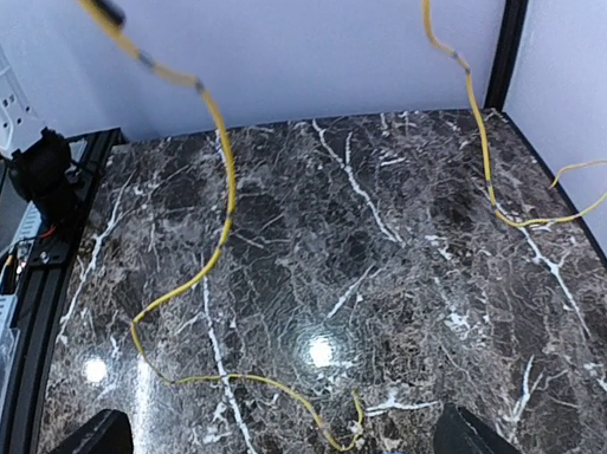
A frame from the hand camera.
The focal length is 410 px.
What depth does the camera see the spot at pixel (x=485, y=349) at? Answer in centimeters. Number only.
38.7

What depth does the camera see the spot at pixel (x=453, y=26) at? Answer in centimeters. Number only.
61.5

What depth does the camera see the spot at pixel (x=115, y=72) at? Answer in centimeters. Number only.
60.5

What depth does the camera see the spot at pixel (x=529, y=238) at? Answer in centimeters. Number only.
48.0

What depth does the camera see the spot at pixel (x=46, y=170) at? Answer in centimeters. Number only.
43.9

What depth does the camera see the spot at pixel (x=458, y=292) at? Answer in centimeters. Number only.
43.5

